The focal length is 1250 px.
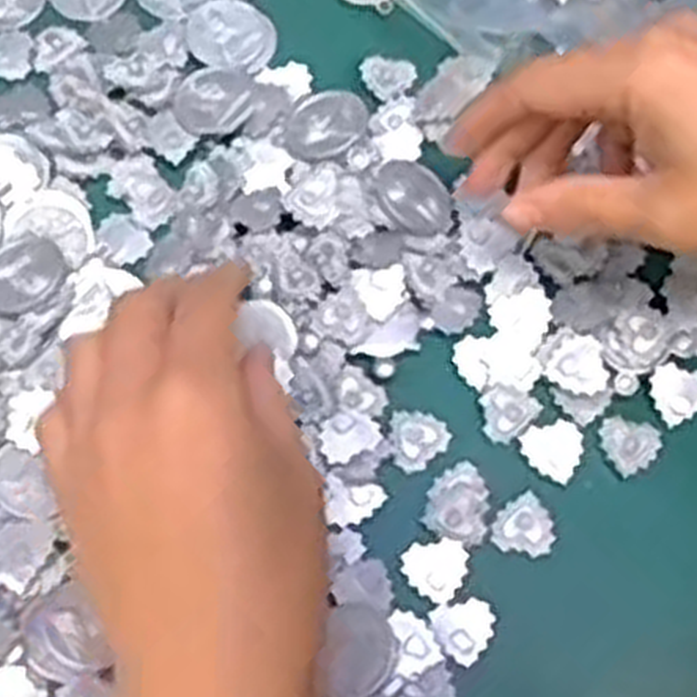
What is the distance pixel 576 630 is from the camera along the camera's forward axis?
391 mm

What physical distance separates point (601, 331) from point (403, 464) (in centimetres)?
8.1

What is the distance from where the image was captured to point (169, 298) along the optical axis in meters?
0.348

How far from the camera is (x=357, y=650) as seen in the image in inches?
14.77

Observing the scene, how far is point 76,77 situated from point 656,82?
0.219m

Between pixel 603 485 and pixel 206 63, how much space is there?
0.677 feet

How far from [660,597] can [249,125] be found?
8.38 inches

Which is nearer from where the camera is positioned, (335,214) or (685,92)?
(685,92)

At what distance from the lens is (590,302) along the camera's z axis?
42.1 centimetres

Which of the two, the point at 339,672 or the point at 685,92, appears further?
the point at 339,672

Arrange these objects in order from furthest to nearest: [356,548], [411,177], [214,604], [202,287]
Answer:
[411,177]
[356,548]
[202,287]
[214,604]

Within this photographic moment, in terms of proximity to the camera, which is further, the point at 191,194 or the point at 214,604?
the point at 191,194

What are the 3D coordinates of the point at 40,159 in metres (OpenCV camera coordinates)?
(-0.107, -0.065, 0.438)

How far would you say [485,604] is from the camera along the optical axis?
391 mm

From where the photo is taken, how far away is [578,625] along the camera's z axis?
391mm

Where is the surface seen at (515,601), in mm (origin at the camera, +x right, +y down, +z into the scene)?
(53, 80, 392)

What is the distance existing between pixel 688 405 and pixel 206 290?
169 millimetres

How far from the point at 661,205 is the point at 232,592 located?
151 millimetres

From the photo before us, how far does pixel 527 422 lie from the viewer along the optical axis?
1.347 ft

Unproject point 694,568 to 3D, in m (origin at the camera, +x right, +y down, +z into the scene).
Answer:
(0.111, 0.071, 0.398)

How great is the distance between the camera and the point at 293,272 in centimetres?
41.9

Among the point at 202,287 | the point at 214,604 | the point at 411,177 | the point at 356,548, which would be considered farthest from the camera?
the point at 411,177

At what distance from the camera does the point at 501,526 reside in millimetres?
400
